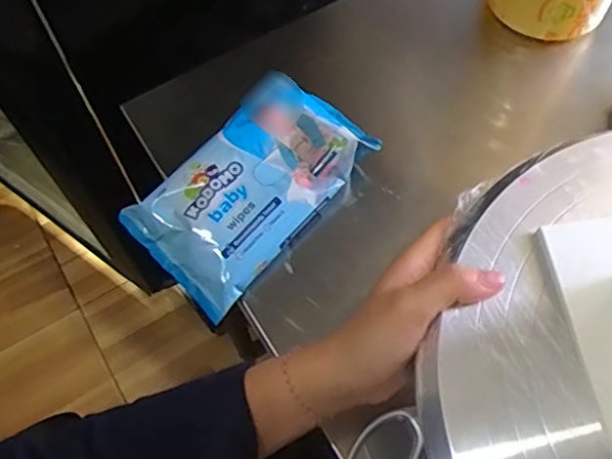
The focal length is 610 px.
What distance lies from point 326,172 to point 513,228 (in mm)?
172

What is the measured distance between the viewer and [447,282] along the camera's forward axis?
286mm

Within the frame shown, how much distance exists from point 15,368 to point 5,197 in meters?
0.38

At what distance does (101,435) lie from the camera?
14.41 inches

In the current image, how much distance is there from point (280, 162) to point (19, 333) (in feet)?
3.18

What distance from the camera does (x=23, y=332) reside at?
3.979 ft

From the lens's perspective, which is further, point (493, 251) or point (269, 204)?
point (269, 204)

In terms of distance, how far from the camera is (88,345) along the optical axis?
1.23 meters

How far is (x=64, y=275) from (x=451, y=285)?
113.9 centimetres

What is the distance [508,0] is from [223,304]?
0.36 meters

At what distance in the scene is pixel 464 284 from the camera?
28.7 centimetres

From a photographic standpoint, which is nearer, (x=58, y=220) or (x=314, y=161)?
(x=314, y=161)

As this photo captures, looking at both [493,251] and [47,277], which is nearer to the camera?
[493,251]

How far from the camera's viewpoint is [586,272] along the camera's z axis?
0.971ft

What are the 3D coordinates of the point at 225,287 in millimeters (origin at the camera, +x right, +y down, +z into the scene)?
(-56, 41, 425)

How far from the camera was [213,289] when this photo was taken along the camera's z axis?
431mm

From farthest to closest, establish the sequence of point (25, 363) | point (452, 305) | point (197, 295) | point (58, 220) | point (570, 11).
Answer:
point (25, 363) → point (58, 220) → point (570, 11) → point (197, 295) → point (452, 305)

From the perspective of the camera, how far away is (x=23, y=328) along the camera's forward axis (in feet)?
3.99

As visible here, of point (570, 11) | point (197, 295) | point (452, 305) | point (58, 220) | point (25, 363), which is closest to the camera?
point (452, 305)

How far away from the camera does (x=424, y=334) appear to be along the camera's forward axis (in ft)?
0.96

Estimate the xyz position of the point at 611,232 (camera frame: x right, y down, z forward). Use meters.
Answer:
(0.152, 0.002, 0.303)

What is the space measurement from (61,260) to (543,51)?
1.05 metres

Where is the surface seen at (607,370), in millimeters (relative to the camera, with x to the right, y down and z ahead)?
(137, 64, 276)
